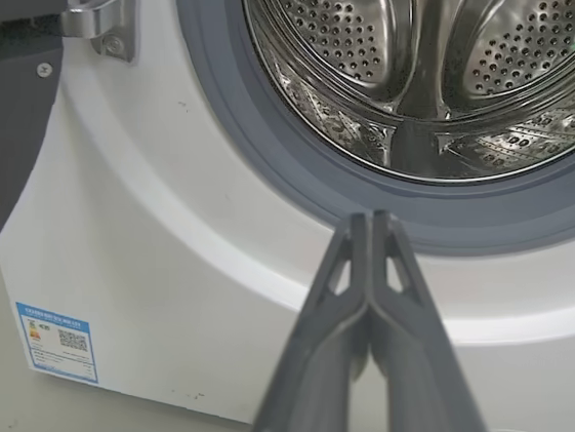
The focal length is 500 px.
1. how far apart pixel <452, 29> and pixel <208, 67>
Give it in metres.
That's roughly 0.43 metres.
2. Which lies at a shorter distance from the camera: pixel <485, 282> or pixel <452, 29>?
Pixel <485, 282> is the nearer one.
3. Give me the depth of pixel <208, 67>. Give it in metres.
0.33 metres, roughly.
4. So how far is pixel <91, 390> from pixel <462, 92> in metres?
That's roughly 0.59 metres.
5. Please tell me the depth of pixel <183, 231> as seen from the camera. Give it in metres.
Around 0.40 metres.
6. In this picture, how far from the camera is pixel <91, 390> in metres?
I'd say 0.60 metres.
